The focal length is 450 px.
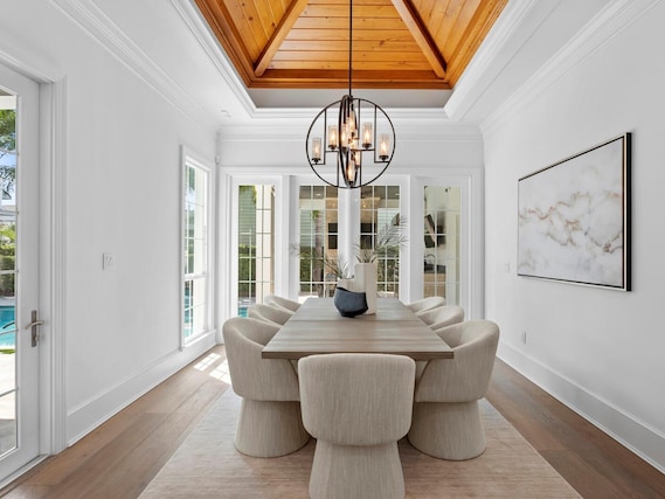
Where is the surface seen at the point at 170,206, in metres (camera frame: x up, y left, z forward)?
(0.41, 1.54, 4.34)

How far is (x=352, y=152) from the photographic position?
323 centimetres

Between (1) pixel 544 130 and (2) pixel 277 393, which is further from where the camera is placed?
(1) pixel 544 130

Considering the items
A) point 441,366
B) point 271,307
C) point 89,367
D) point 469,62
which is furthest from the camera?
point 469,62

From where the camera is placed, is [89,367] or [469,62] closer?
[89,367]

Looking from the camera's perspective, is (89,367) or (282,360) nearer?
(282,360)

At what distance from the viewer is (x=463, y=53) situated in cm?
428

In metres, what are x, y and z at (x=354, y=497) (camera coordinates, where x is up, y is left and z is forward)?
(-1.11, -0.10, 2.03)

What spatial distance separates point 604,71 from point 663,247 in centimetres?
130

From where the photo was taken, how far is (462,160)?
554 cm

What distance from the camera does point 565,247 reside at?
3482 mm

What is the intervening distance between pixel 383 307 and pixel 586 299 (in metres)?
1.50

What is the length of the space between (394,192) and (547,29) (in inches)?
111

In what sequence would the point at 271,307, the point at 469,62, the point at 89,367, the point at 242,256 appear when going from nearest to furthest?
the point at 89,367
the point at 271,307
the point at 469,62
the point at 242,256

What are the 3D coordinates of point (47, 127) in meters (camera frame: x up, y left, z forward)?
(0.69, 1.63, 2.64)

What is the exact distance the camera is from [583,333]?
3.25 m

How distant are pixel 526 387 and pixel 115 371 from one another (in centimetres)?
329

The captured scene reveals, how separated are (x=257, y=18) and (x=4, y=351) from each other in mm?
3311

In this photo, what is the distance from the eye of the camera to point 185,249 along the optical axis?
4.72 m

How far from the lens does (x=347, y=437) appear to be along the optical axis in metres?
1.93

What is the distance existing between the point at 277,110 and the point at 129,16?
2.31m

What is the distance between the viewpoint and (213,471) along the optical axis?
241 centimetres

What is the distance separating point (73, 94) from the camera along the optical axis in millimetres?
2823
